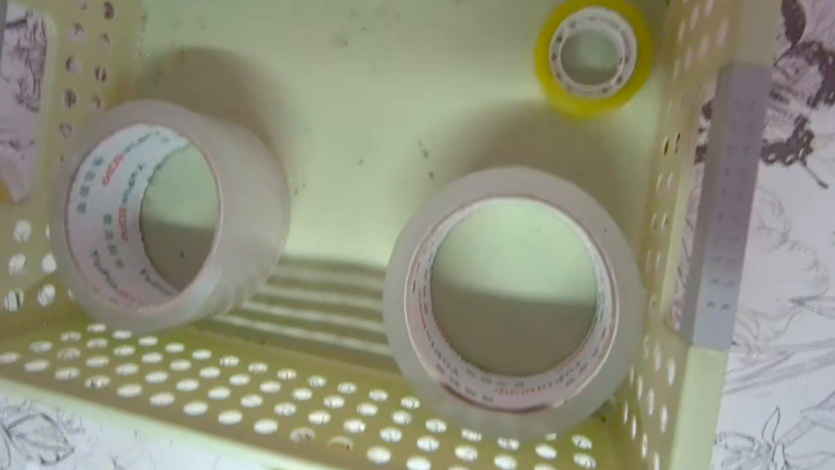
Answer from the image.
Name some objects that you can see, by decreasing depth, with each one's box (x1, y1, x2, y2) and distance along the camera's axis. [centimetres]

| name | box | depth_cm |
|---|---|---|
| small clear tape roll | [50, 101, 290, 332] | 26.4 |
| small clear tape roll | [383, 168, 645, 437] | 20.9 |

